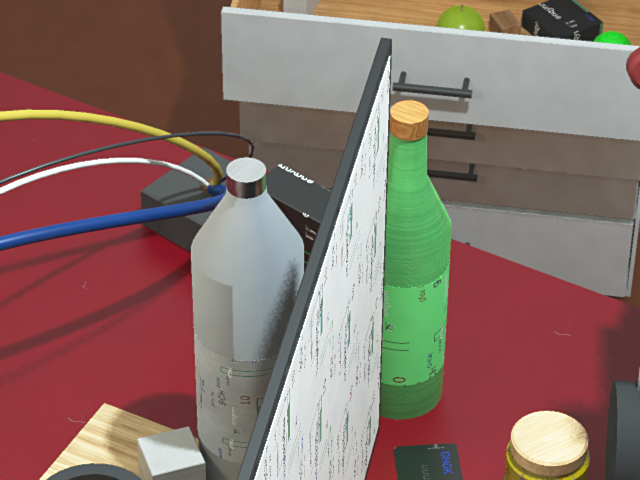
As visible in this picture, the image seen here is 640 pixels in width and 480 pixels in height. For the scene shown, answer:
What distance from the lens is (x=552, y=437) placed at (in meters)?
1.79

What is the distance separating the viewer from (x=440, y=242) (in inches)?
73.60

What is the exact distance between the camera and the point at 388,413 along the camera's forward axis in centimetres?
197.8

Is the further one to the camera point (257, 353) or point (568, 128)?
point (568, 128)

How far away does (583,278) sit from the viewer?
3.44 metres

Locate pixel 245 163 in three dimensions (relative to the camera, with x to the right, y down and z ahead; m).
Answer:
(-0.056, -0.058, 1.747)

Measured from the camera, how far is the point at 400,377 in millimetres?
1948

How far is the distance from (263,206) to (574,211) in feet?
5.46

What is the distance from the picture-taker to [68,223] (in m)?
1.90

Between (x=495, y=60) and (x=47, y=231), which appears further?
(x=495, y=60)

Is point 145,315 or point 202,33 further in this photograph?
point 202,33

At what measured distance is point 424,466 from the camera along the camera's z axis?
6.352 ft

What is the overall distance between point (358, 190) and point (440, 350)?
0.44m

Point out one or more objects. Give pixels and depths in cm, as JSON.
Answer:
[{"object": "block", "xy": [170, 456], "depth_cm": 188.2}, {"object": "bottle", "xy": [413, 272], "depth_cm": 187.4}]

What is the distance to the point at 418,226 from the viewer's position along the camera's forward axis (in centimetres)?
185.5

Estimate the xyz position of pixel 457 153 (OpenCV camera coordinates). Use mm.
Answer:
(191, -120, 3204)

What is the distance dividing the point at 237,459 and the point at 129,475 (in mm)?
89

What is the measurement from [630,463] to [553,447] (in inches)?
4.01
